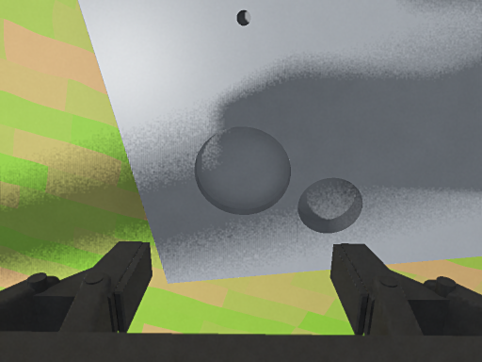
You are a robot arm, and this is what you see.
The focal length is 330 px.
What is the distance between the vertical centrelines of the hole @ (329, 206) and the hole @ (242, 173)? About 5.2 centimetres
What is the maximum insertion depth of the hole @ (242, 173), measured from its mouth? About 0.6 centimetres
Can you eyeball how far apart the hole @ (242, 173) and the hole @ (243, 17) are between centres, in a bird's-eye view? About 7.4 centimetres
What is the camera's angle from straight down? About 26 degrees
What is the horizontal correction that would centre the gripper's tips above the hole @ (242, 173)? About 0.3 centimetres
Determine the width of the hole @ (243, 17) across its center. About 0.6 centimetres
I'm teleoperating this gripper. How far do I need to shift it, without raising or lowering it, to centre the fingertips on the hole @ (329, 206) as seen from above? About 4.9 centimetres
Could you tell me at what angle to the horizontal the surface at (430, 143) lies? About 0 degrees
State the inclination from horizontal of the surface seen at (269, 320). About 0 degrees
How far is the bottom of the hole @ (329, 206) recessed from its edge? About 1.4 centimetres
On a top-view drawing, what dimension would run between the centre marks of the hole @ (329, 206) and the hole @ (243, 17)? About 10.4 centimetres
